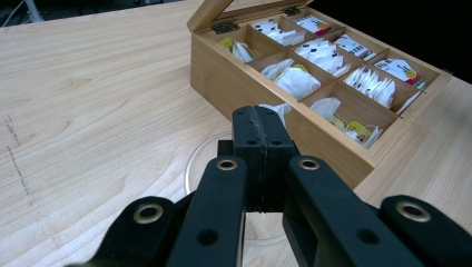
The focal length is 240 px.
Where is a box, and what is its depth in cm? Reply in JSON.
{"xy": [228, 80], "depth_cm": 26.0}
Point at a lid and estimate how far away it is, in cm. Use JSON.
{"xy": [217, 11], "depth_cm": 25.2}
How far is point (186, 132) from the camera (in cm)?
27.0
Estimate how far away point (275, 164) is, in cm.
8.9
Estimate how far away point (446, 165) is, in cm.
29.6
